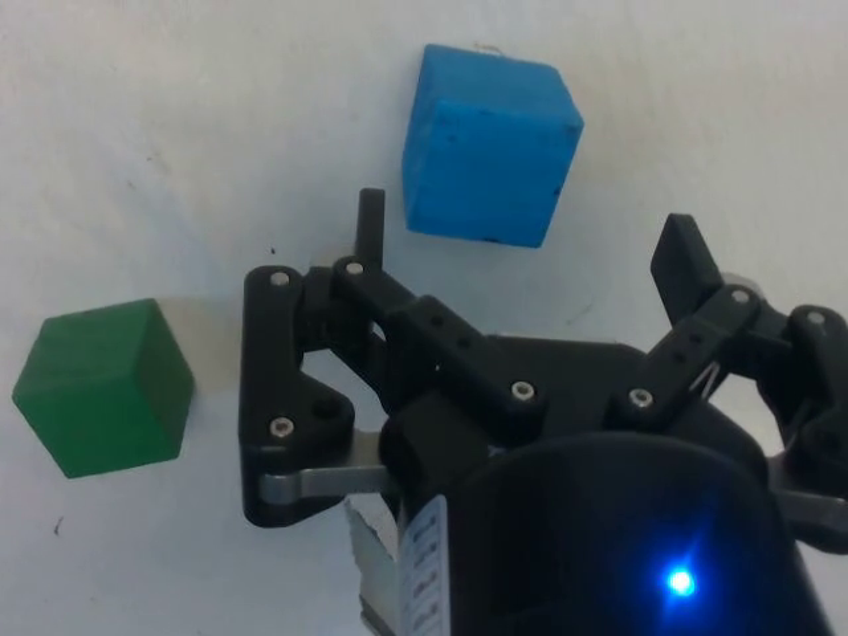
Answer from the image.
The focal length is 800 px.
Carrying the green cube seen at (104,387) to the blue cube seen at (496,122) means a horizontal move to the right in the frame.
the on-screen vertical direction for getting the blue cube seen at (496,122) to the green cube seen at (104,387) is down
